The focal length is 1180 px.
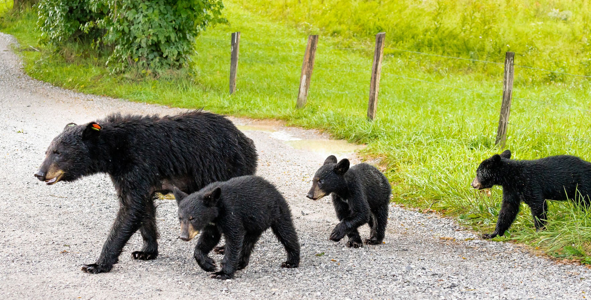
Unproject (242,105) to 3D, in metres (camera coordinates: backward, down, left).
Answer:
(-26.43, -1.00, 1.19)

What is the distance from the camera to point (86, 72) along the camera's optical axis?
32.7 m

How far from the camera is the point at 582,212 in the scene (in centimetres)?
1128

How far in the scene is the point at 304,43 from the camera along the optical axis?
150 feet

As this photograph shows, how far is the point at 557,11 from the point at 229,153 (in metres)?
35.2

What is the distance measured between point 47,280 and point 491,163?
15.3 ft

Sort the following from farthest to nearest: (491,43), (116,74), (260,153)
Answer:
(491,43)
(116,74)
(260,153)

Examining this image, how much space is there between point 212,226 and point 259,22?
42055mm

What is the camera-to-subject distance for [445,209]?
13.9 m

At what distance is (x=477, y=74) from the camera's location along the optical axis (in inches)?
1520

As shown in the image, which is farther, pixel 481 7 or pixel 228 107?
pixel 481 7

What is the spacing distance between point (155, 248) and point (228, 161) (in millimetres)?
1134

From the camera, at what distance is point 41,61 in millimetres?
35217

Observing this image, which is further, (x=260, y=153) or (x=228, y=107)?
(x=228, y=107)

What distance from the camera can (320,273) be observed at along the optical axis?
32.9 ft

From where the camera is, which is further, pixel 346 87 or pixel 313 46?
pixel 346 87

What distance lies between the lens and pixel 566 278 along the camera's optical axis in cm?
977

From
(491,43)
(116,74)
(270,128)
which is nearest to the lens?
(270,128)

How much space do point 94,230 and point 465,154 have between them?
6.20 meters

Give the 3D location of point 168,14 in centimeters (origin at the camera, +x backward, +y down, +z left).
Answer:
(-2894, -331, 312)

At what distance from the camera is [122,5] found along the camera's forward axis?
29.2 metres

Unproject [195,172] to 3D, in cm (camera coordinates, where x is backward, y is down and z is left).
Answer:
(-1082, 20, 92)

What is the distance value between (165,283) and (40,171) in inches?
56.7
